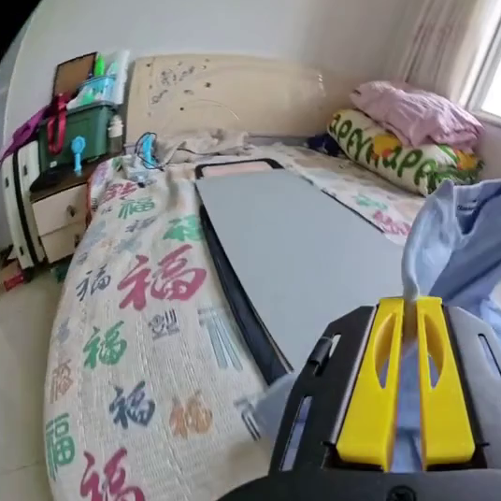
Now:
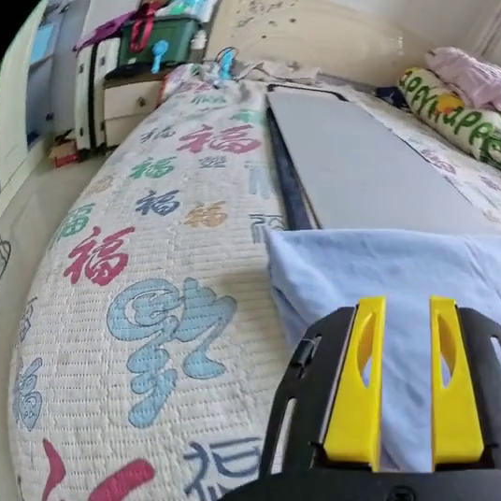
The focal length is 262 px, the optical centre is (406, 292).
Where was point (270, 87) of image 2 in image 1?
[198, 170]
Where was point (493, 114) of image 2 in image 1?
[432, 148]
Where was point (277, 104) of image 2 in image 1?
[208, 198]
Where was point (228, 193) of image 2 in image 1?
[198, 376]
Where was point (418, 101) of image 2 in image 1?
[353, 146]
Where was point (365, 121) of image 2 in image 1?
[306, 192]
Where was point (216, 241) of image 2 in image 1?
[217, 453]
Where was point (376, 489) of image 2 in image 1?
on the gripper
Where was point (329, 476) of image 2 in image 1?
on the gripper
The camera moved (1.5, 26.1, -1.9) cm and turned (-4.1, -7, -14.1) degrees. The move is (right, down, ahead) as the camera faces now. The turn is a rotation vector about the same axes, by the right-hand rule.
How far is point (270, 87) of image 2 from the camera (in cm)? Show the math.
In image 1: (198, 170)
Lens distortion: too large to triangulate
Depth by eye: about 127.3 cm
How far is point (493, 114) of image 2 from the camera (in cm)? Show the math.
In image 1: (432, 148)
Lens distortion: too large to triangulate
Depth by eye: about 161.5 cm
